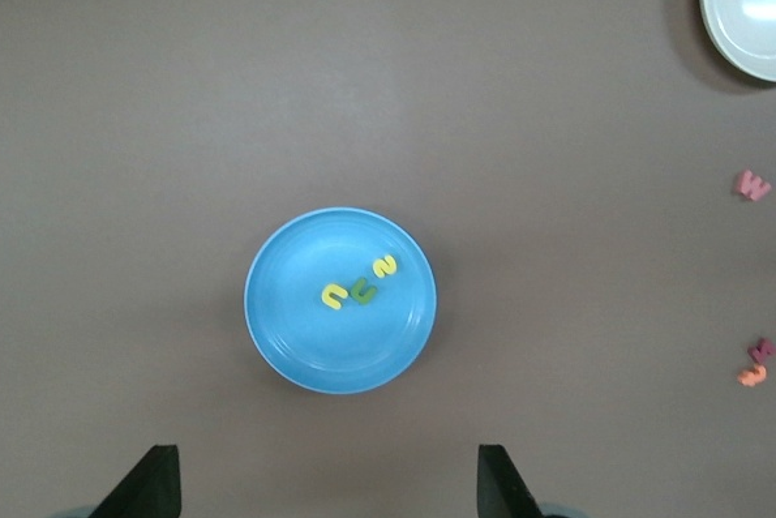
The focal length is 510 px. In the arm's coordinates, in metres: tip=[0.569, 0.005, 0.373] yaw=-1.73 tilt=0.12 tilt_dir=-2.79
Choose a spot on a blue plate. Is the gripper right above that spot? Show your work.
Blue plate: pixel (348, 337)
Going straight down, the gripper lands at: (331, 256)
Error right in the picture ≈ 0.015 m
Error up in the picture ≈ -0.089 m
Picture right, in the arm's axes = (cos(yaw), sin(yaw)) = (cos(-1.73), sin(-1.73)) = (-0.159, -0.987)
Picture up, in the arm's axes = (-sin(yaw), cos(yaw)) = (0.987, -0.159)
Move = error right × picture right + error up × picture up = 0.015 × (-0.159, -0.987) + (-0.089) × (0.987, -0.159) = (-0.090, -0.001) m
Target = tip + move = (0.569, 0.005) + (-0.090, -0.001) = (0.479, 0.004) m
Distance to move = √((-0.090)² + (-0.001)²) = 0.090 m
Lined up (within 0.02 m)? 0.090 ≥ 0.02, so no
